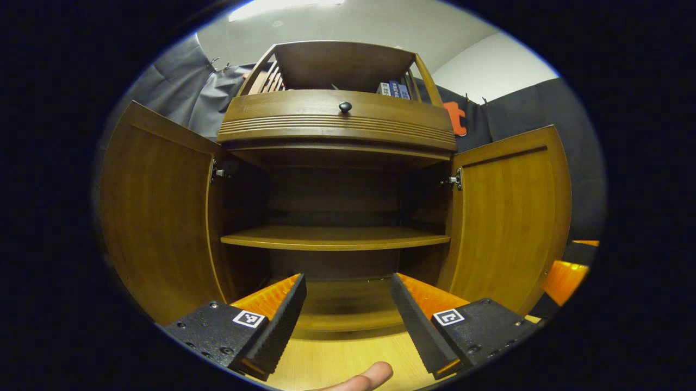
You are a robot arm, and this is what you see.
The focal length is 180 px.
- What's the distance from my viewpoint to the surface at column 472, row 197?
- 10.9 in
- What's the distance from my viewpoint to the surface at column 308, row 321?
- 13.1 in
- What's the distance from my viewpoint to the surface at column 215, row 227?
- 10.7 in
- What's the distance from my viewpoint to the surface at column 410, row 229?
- 19.6 in
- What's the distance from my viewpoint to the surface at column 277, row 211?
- 24.6 in
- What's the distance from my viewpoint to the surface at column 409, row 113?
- 12.1 in
